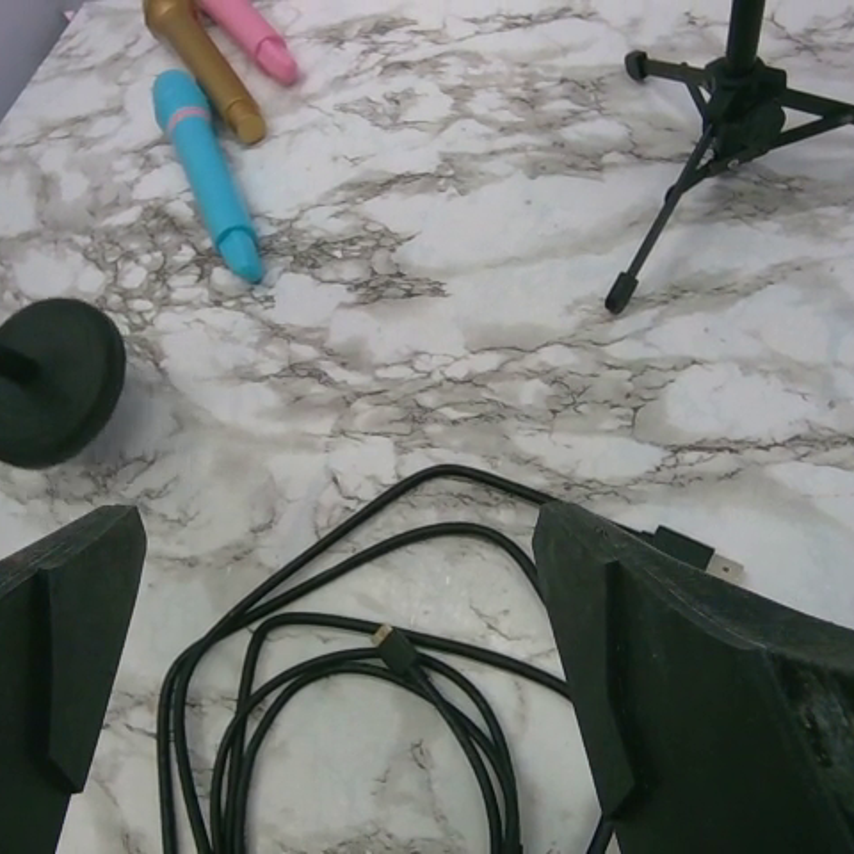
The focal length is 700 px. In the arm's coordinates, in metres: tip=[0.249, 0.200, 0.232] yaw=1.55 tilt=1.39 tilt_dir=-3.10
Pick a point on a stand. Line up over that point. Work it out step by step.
Stand: at (742, 114)
Where the gripper would land: (505, 684)
Gap right in the image: about 0.161 m
Gap up in the image: about 0.255 m
Image right, in the arm's axes = (cos(yaw), sin(yaw)) = (cos(1.55), sin(1.55)) = (0.021, 1.000)
Image up, in the arm's axes = (-sin(yaw), cos(yaw)) = (-1.000, 0.021)
Move = gap right * image right + gap up * image up = 0.161 * (0.021, 1.000) + 0.255 * (-1.000, 0.021) = (-0.252, 0.166) m
Goal = tip + move = (0.249, 0.200) + (-0.252, 0.166) = (-0.003, 0.366) m
Distance to move = sqrt((-0.252)^2 + 0.166^2) = 0.302 m
Lined up to begin with (within 0.02 m)? 0.302 >= 0.02, so no
